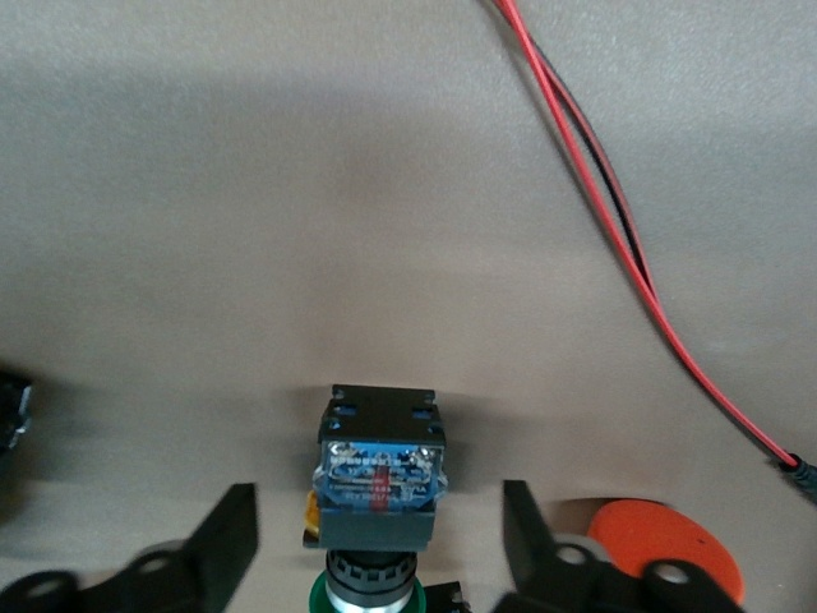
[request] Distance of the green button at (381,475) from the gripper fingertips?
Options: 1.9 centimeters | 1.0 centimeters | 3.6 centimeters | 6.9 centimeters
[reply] 3.6 centimeters
